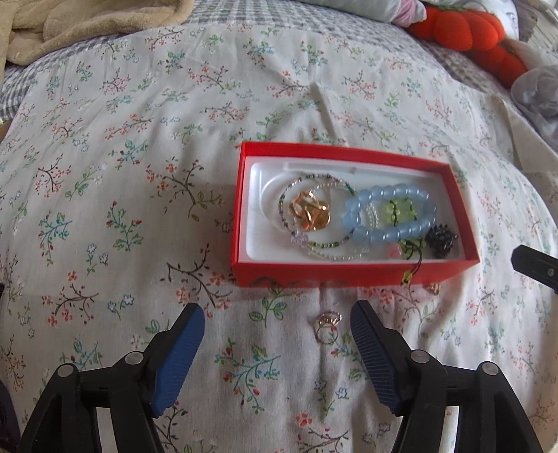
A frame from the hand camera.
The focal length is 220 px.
Question: Is the small gold earring at <432, 287> located more distant from the camera compared to the red box at <348, 272>?
A. No B. Yes
Answer: B. Yes

Question: Would you say the spot at <422, 338> lies more than 0.1 metres from where the camera is?
A. No B. Yes
Answer: B. Yes

Question: How far is the black clip at <441, 242> from where the picture was taken?
A. 0.043 metres B. 0.022 metres C. 0.164 metres D. 0.083 metres
Answer: C. 0.164 metres

Question: depth from camera for the spot at <451, 69>
A. 0.103 metres B. 0.902 metres C. 0.437 metres D. 0.212 metres
Answer: C. 0.437 metres

Question: Estimate the camera's range to the spot at <392, 129>.
A. 0.444 metres B. 0.281 metres C. 0.178 metres D. 0.113 metres
Answer: B. 0.281 metres

Question: Compute the depth of the spot at <234, 95> in camera coordinates.
A. 0.497 metres B. 0.299 metres
Answer: B. 0.299 metres

